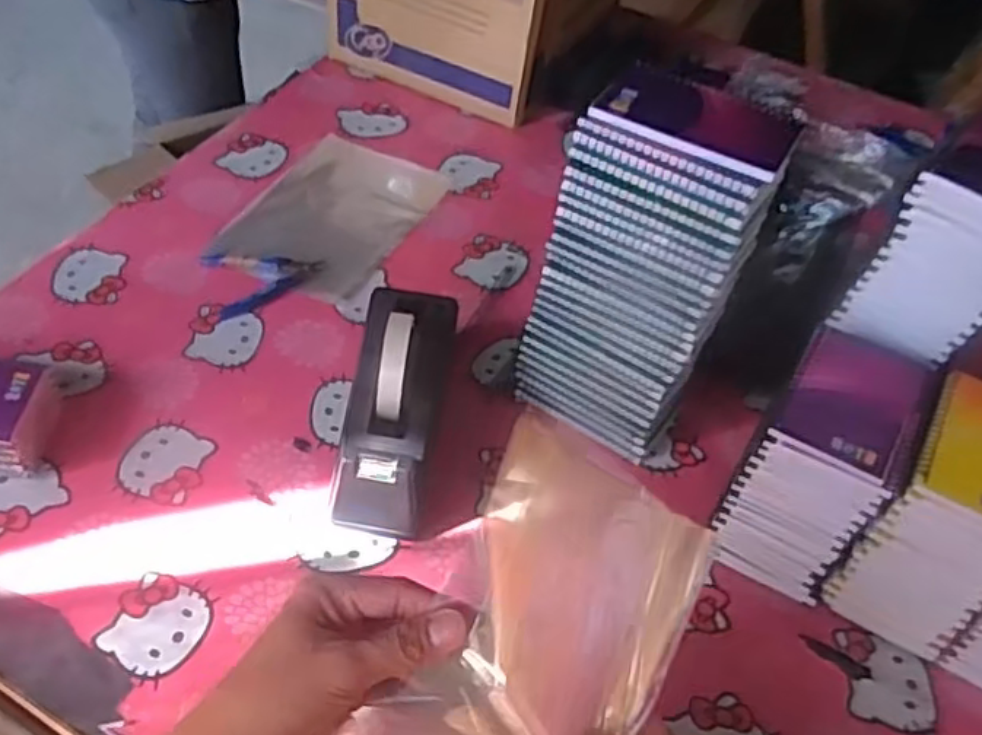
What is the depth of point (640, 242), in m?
0.66
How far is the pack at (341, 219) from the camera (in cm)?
95.7
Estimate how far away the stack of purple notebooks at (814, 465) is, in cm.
67.6
